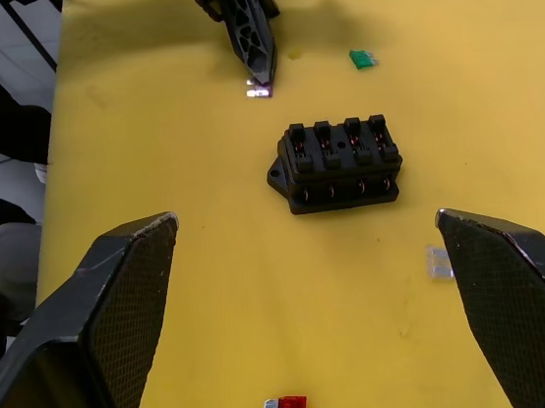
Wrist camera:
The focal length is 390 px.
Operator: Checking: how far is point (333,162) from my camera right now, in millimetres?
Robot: Approximately 201 millimeters
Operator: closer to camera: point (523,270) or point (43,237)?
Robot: Point (523,270)
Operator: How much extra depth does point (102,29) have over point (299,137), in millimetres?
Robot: Approximately 116 millimeters
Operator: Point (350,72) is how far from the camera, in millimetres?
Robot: Approximately 280 millimeters
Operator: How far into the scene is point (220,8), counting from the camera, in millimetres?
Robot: Approximately 277 millimeters
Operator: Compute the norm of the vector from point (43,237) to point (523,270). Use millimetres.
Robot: Approximately 247 millimeters
